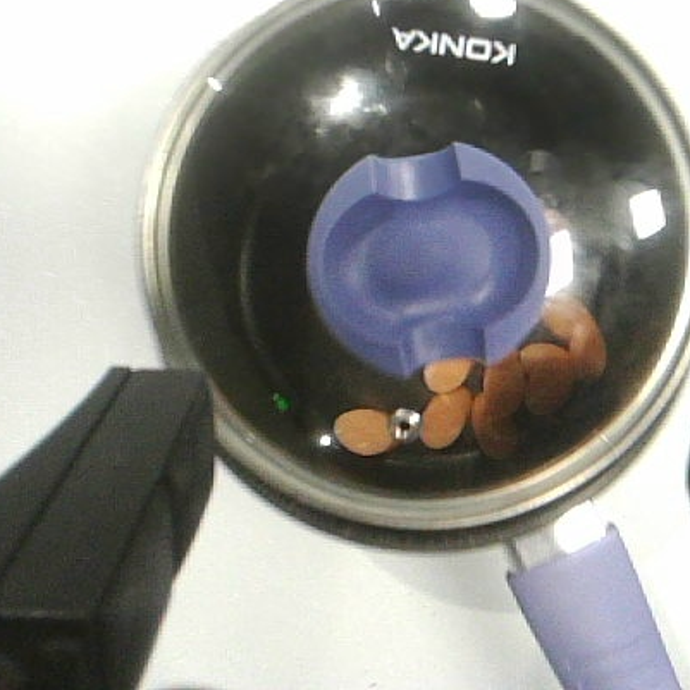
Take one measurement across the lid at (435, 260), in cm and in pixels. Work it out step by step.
Actual span ≈ 17.6 cm
Edges: (284, 4), (575, 496)
Span in pixels = √((575 − 284)² + (496 − 4)²) = 572 px
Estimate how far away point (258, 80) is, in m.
0.26
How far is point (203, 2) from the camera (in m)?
0.35
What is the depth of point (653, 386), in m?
0.25
